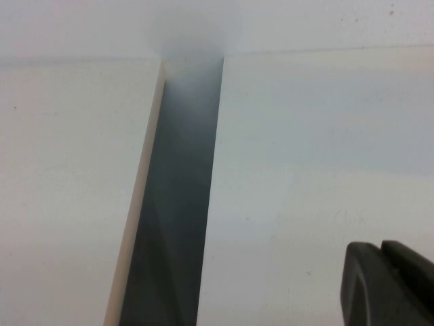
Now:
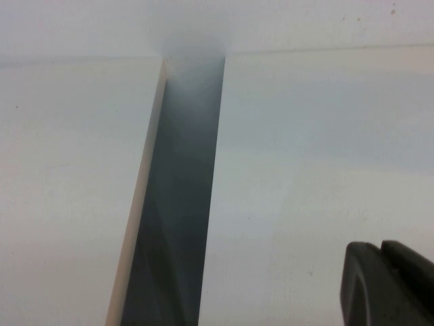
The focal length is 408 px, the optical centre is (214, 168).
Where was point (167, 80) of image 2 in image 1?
[166, 81]
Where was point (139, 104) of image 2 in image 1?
[138, 105]
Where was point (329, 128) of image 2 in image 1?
[328, 128]
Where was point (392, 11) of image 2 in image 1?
[391, 12]
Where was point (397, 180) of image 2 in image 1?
[395, 181]
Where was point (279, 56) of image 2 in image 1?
[277, 57]
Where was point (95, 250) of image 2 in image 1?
[94, 252]
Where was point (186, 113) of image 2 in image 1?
[185, 114]
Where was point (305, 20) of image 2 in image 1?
[304, 21]
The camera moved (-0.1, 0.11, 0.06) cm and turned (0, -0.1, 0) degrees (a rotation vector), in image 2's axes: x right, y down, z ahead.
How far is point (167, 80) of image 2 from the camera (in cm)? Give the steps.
In image 1: (166, 81)
Lens distortion: small
Corrected for the turn = (166, 81) rotated by (0, 0.1, 0) degrees = (167, 81)
Shift in y = 81 - 80 = 1 px, too small to triangulate
Depth by eye ≈ 63.4 cm
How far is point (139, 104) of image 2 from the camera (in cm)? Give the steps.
In image 1: (138, 105)
Lens distortion: small
Corrected for the turn = (138, 105) rotated by (0, 0.1, 0) degrees = (139, 105)
Shift in y = 105 - 104 = 1 px, too small to triangulate
Depth by eye ≈ 51.5 cm
